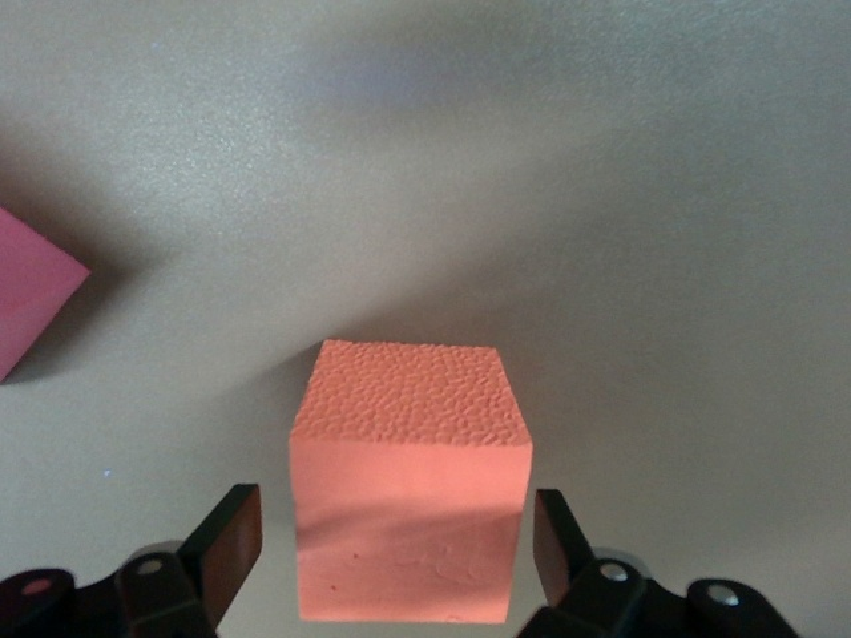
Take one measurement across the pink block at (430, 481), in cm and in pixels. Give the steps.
True size ≈ 5.9 cm
Edges: (292, 479), (527, 483)
Size in pixels = √((527 − 292)² + (483 − 479)²) = 235 px
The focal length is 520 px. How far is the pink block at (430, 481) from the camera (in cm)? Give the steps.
Distance from the camera = focal length × true size ÷ size in pixels = 520 × 5.9 ÷ 235 = 13.1 cm
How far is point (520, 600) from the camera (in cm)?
22.9
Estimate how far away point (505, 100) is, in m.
0.151
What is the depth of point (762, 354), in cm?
18.7
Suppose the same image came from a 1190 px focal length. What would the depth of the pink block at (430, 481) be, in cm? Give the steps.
Distance from the camera = focal length × true size ÷ size in pixels = 1190 × 5.9 ÷ 235 = 29.9 cm
